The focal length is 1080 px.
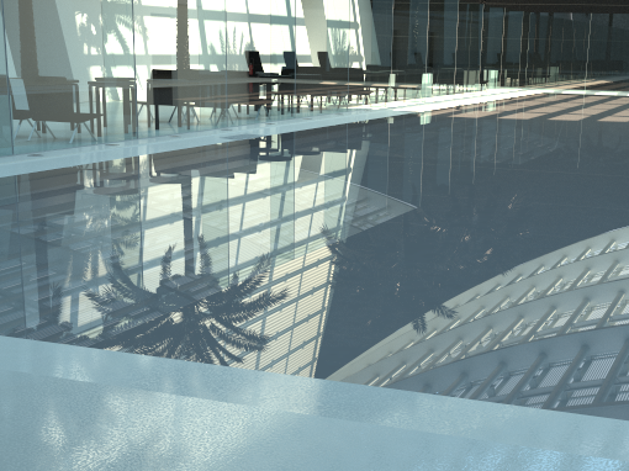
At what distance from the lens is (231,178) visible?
12.1m

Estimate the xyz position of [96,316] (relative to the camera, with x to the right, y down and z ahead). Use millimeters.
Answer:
(-1172, 440, 5844)

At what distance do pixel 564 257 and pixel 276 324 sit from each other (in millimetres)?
2905

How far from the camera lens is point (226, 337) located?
17.9 ft

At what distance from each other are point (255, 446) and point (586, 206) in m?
7.27

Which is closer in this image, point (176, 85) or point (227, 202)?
point (227, 202)

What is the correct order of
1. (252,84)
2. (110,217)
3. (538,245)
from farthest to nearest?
1. (252,84)
2. (110,217)
3. (538,245)

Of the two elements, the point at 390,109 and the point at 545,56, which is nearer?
the point at 390,109

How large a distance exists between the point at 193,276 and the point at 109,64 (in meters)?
9.00

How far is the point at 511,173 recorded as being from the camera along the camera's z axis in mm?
13133

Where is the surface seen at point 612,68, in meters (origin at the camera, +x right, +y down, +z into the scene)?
(10.61, -5.87, 39.13)

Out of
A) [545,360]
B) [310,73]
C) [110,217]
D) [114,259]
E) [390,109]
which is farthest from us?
[390,109]

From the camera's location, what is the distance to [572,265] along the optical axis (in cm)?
747

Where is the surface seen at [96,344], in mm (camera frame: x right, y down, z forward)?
(-1065, 537, 5285)

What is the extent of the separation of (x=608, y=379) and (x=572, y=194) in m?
6.71

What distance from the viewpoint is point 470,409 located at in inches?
171

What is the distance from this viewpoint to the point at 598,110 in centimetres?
2774

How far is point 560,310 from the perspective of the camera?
6.16 m

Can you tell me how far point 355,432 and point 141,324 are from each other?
2.03m

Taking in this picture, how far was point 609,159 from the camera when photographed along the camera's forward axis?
15.1 m

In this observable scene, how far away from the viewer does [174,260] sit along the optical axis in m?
7.40

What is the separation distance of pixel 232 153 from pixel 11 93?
2937 mm

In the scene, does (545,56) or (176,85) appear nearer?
(176,85)
